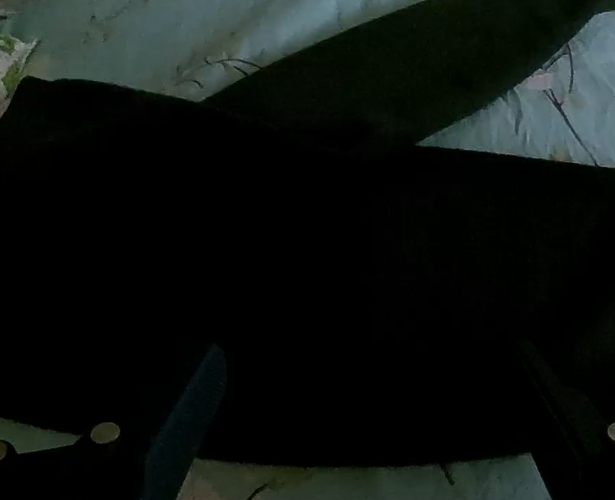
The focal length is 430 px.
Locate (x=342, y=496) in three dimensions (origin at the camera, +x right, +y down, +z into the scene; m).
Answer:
(0.011, 0.103, 0.159)

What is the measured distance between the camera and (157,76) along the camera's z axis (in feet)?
0.986

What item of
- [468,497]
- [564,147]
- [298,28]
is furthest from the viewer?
[298,28]

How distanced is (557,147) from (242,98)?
0.626 feet

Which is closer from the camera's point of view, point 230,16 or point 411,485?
point 411,485

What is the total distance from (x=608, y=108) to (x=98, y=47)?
41.5 centimetres

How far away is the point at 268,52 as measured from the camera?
0.285 metres

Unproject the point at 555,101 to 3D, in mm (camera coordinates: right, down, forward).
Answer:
(143, -86, 210)

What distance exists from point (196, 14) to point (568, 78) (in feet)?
0.967

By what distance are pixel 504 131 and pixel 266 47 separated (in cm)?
17.7

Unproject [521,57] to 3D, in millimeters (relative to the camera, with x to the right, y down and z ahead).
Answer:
(129, -118, 221)

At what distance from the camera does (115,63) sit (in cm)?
32.2

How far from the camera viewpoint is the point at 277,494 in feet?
0.542

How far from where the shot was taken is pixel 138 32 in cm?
33.0

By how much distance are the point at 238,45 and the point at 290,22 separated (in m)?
0.043

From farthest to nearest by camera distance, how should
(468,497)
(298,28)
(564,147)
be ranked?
(298,28), (564,147), (468,497)

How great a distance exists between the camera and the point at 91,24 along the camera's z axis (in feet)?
1.188

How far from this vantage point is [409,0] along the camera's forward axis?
11.09 inches

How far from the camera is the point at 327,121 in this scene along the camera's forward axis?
0.233 m

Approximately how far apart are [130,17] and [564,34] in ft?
1.217

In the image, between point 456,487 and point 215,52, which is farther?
point 215,52

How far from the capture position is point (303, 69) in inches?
10.22

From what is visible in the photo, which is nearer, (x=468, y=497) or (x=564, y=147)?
(x=468, y=497)
